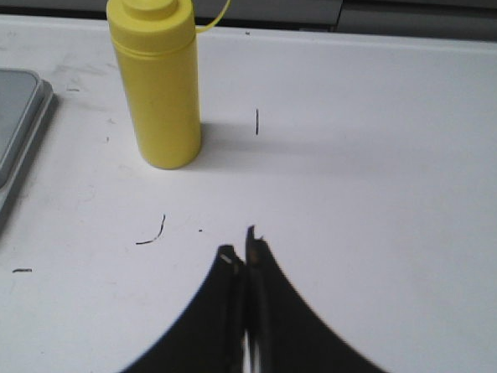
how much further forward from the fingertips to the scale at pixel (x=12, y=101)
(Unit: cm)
29.5 cm
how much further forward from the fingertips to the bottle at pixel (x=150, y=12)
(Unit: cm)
19.5 cm
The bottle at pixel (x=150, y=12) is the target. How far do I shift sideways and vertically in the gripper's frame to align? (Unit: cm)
Left: 6.2 cm, up: 6.7 cm
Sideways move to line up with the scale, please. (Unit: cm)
Left: 22.0 cm
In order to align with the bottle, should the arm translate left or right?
Left
